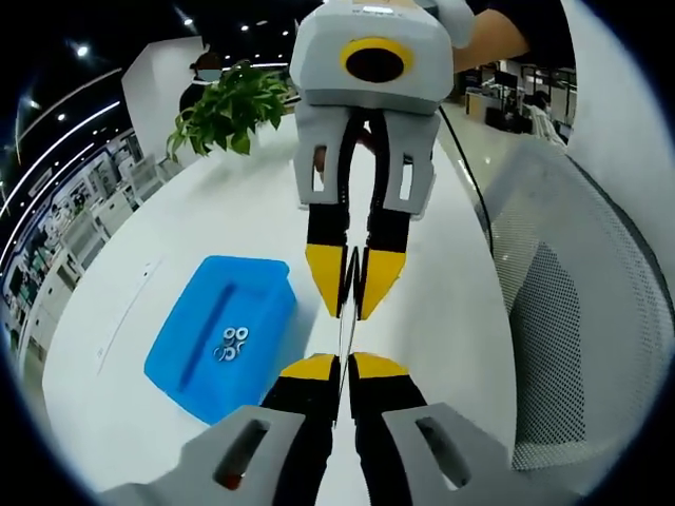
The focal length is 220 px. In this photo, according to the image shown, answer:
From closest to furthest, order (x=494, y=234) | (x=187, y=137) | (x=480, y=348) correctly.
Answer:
(x=480, y=348), (x=494, y=234), (x=187, y=137)

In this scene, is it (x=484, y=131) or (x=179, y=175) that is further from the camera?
(x=484, y=131)

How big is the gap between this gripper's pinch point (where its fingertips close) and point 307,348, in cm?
9.9

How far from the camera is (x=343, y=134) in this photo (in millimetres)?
110

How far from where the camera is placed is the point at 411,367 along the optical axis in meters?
0.173

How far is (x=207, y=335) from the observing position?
0.216 meters

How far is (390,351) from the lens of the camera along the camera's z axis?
7.40 inches

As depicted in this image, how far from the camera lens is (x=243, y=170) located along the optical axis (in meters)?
0.613

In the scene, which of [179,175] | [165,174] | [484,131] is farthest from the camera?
[484,131]

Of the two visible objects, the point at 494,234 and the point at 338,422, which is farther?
the point at 494,234

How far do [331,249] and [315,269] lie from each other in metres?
0.015

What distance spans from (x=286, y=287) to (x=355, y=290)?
10.6 cm

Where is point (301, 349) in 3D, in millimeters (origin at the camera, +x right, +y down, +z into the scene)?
(-40, 93, 201)

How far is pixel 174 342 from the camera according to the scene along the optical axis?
17.7 cm

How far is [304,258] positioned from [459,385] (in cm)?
23.5

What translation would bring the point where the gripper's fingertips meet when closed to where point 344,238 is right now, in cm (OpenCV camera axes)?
(-0.2, -6.7, 0.8)

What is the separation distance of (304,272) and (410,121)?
0.214 meters

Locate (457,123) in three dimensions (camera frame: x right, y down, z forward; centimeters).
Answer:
(252.3, -285.5, 379.8)

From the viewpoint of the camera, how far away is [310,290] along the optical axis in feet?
0.829

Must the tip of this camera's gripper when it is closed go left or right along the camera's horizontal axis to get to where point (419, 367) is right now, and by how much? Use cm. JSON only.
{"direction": "right", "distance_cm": 6.5}

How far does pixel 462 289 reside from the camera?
222 millimetres

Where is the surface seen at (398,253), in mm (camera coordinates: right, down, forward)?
(30, 0, 117)

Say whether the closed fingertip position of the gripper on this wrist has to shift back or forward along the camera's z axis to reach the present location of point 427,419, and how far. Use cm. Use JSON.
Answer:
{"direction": "back", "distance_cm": 6.6}

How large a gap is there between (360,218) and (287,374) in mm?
283

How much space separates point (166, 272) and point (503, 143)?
4.774 meters

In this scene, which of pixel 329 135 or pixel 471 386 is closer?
pixel 329 135

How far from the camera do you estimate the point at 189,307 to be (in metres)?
0.206
